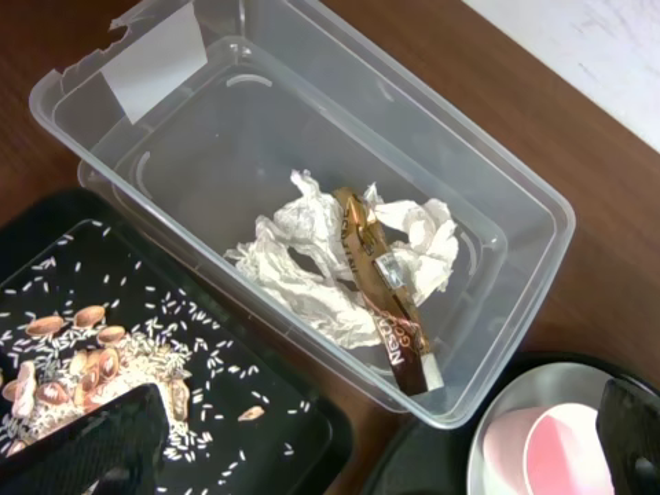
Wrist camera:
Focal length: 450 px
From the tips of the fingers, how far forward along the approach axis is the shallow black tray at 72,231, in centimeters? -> That'd be 22.9 cm.
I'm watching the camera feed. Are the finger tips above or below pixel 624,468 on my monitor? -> In the image, the finger tips are above pixel 624,468.
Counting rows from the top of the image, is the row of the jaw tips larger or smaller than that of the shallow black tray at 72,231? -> The row number is larger for the jaw tips.
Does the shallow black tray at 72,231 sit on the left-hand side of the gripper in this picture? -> yes
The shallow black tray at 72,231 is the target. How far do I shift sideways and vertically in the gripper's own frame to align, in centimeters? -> It's 23.3 cm to the left and 6.1 cm down.
